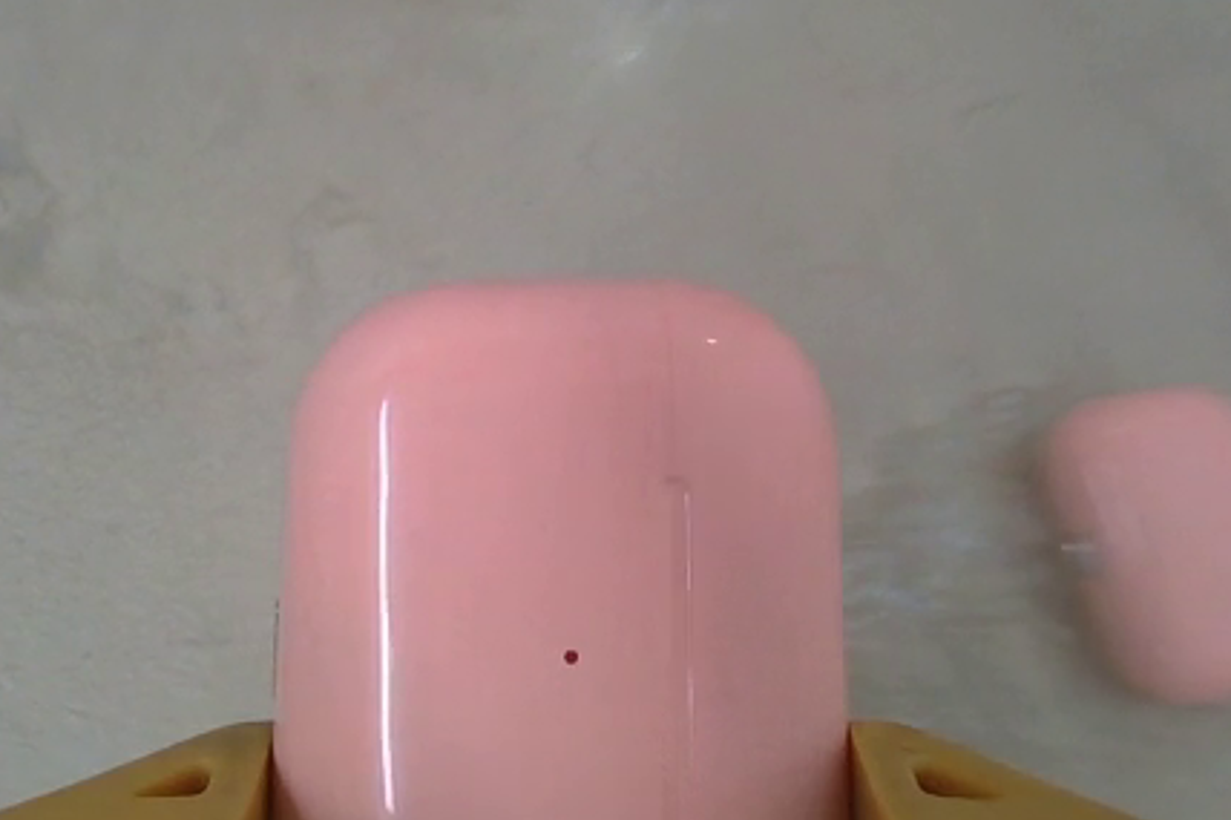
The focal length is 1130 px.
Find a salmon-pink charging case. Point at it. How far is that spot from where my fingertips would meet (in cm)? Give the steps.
Where the fingertips would meet: at (582, 807), depth ≈ 9.4 cm
Salmon-pink charging case: at (562, 735), depth ≈ 8.0 cm
Ahead = object depth - fingertip depth = 8.0 - 9.4 = -1.4 cm
Right of the fingertips ≈ -0.2 cm
Down from the fingertips ≈ -1.0 cm
Straight-line distance = √(ahead² + right² + down²) = √((-1.4)² + (-0.2)² + (-1.0)²) = 1.7 cm
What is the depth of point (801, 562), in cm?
8.5
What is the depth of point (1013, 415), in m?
0.235
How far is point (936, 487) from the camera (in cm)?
22.4
